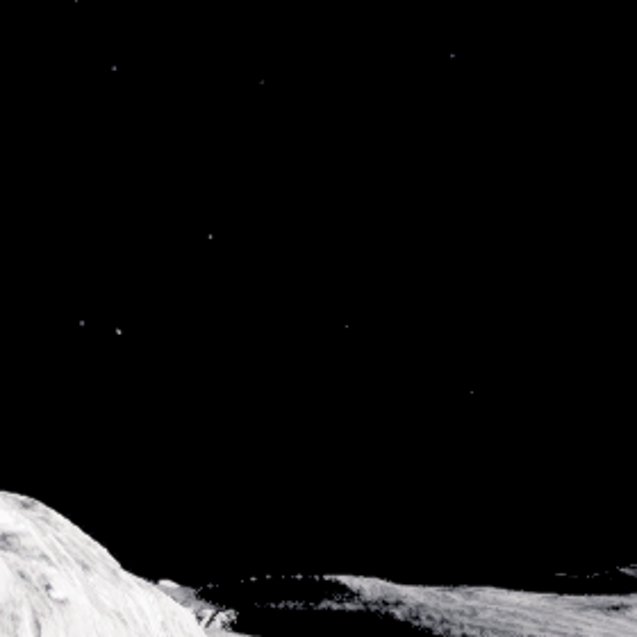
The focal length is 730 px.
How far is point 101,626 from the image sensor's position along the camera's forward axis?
4.83 m

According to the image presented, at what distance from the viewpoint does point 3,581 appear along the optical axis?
3.43 meters

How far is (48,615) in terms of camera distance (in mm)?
3990

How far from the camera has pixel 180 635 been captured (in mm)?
10496

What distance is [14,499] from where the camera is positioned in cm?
859

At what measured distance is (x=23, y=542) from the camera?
467cm
